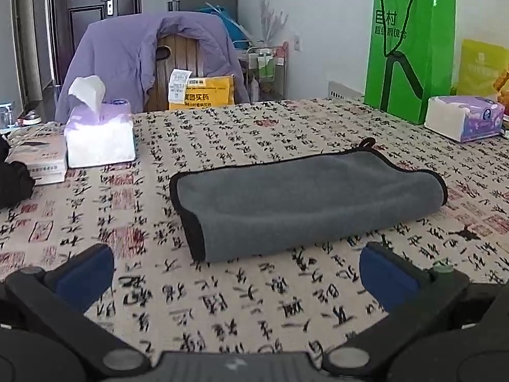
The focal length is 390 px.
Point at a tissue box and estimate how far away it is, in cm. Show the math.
Location: (100, 137)
Edges: (96, 113), (102, 165)
Span in the image = √((102 - 96)² + (165 - 113)²) = 52 px
True span ≈ 7.6 cm
Depth = focal length × true span / span in the image = 390 × 7.6 / 52 = 57.0 cm
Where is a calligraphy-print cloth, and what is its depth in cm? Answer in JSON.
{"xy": [304, 299], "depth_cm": 30.1}
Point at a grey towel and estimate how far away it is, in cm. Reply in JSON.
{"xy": [212, 198], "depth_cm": 42.9}
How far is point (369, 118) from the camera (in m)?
0.75
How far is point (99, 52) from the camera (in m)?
1.09
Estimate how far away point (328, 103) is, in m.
0.85
